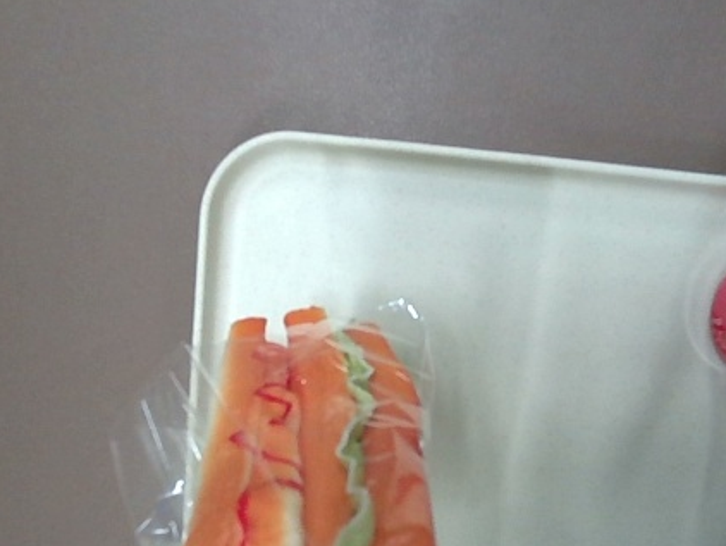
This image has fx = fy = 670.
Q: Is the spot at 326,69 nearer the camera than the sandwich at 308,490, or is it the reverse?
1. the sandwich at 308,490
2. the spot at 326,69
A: 1. the sandwich at 308,490
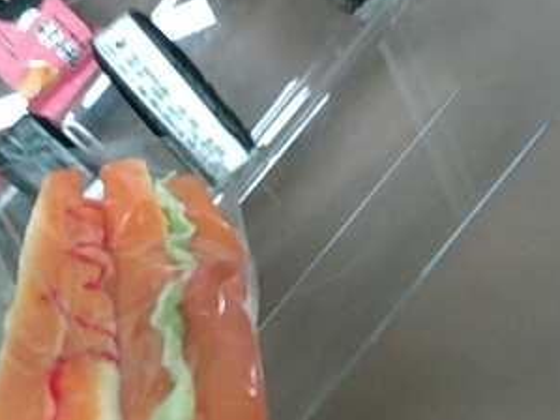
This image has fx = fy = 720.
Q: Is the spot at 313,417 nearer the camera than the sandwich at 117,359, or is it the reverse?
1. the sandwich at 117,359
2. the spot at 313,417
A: 1. the sandwich at 117,359
